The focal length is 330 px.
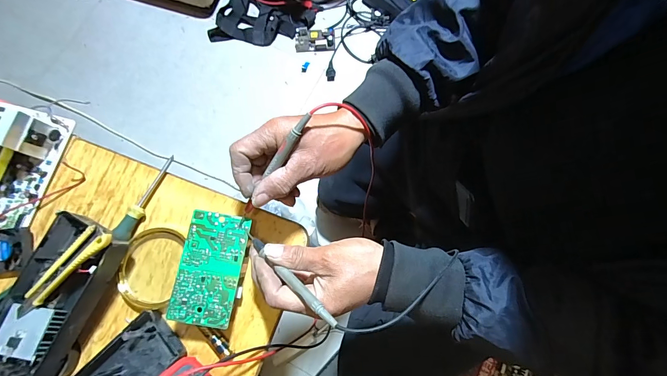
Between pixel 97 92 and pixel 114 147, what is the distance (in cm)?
18.3

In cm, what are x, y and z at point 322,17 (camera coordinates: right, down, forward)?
(-3.4, -54.1, 106.4)

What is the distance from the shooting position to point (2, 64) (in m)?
1.053

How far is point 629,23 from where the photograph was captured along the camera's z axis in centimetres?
18.7

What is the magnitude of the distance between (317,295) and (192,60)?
97.9 cm

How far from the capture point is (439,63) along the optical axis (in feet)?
1.114

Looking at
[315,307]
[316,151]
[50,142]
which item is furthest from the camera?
[50,142]

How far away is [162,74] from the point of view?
1033 millimetres

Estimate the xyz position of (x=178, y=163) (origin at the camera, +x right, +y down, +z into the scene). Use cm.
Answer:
(-44.4, -7.1, 96.6)

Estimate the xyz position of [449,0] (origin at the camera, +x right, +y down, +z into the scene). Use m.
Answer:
(0.116, -0.187, 0.332)

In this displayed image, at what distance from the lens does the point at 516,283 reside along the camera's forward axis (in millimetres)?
295

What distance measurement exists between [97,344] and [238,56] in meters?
0.893

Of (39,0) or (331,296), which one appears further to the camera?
(39,0)

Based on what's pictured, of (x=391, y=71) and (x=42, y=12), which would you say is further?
(x=42, y=12)

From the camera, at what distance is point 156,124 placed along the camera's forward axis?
1001 millimetres

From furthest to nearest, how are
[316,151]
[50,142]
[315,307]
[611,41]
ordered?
[50,142], [316,151], [315,307], [611,41]

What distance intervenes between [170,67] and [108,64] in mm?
199

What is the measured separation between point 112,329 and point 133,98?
0.851 m

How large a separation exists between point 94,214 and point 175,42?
84.8 cm

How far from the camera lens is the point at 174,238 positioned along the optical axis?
398 mm

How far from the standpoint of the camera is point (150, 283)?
38.5cm

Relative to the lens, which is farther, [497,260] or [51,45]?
[51,45]

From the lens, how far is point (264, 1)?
1.019m
